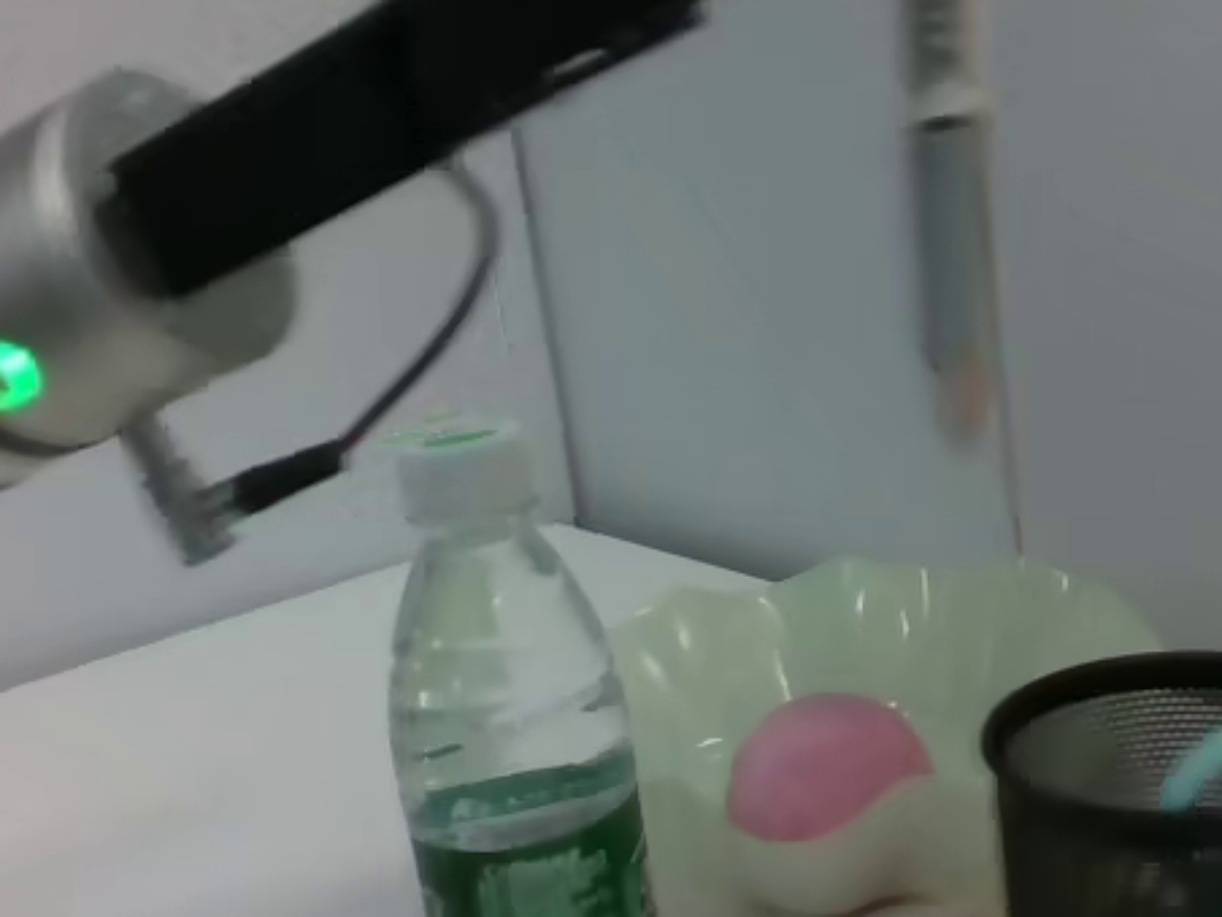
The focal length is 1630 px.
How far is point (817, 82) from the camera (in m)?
0.713
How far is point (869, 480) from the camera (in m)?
0.759
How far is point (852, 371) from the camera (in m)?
0.746
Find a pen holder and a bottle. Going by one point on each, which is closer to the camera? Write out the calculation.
Pen holder: at (1123, 885), depth ≈ 32.4 cm
Bottle: at (509, 715), depth ≈ 38.9 cm
Compare the depths: 32.4 < 38.9
Closer: pen holder
